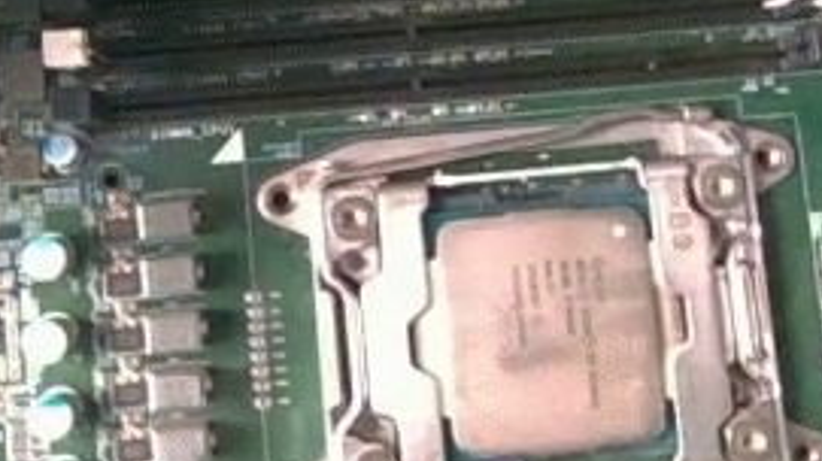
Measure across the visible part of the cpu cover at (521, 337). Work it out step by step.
Physical size: about 8.4 cm
Edges: (320, 354), (770, 318)
Size in pixels = sqrt((770 - 320)^2 + (354 - 318)^2) = 451 px
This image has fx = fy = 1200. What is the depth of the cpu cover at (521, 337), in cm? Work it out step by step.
Distance = focal length * physical size / size in pixels = 1200 * 8.4 / 451 = 22.4 cm
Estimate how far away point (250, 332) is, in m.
0.226
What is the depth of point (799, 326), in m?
0.227
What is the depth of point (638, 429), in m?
0.216
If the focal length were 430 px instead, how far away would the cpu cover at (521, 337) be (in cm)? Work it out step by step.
Distance = focal length * physical size / size in pixels = 430 * 8.4 / 451 = 8.0 cm
